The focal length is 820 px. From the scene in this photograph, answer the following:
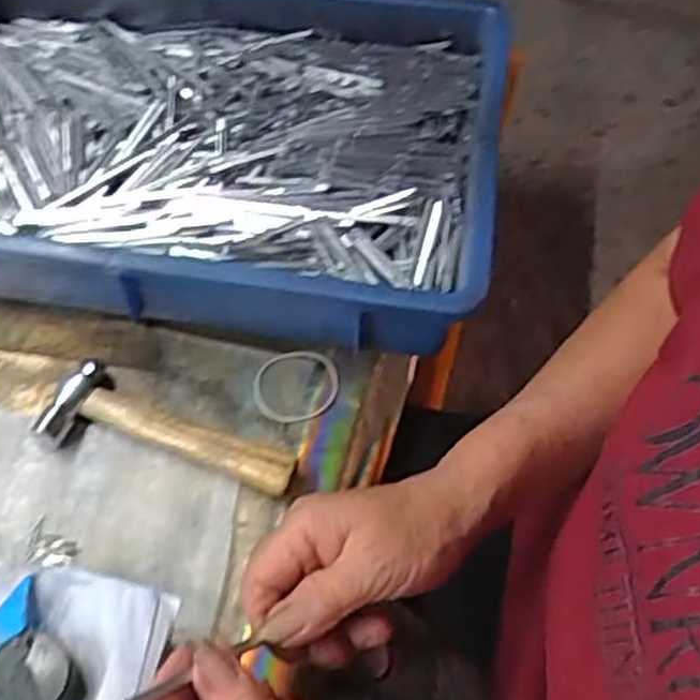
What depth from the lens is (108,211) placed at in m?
0.548

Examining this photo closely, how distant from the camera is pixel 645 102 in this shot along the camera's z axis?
1.336 meters

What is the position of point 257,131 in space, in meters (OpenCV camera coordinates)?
(-0.064, -0.150, 0.571)

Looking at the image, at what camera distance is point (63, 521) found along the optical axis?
0.458 metres

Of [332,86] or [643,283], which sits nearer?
[643,283]

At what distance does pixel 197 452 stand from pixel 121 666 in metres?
0.132

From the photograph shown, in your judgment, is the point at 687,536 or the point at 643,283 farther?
the point at 643,283

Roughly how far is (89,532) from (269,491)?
10.5cm

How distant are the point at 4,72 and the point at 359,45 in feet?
0.898

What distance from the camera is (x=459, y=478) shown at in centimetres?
36.6

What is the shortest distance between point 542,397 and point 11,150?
0.423m

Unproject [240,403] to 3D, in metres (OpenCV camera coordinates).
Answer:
(-0.068, 0.034, 0.509)

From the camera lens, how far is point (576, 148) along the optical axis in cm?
128.6

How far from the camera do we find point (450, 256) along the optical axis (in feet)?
1.719

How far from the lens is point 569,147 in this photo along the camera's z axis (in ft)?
4.230

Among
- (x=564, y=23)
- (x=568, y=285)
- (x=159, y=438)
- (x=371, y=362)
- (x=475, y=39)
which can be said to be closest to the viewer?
(x=159, y=438)

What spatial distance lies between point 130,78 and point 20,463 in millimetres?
299

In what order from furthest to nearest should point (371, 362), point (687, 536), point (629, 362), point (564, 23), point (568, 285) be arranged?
1. point (564, 23)
2. point (568, 285)
3. point (371, 362)
4. point (629, 362)
5. point (687, 536)

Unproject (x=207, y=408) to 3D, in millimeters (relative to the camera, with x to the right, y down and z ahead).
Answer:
(-88, 37, 504)

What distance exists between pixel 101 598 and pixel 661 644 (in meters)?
0.256

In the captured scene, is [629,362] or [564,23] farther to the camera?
[564,23]

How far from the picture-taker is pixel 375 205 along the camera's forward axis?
1.760 feet

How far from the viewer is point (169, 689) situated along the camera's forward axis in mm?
304
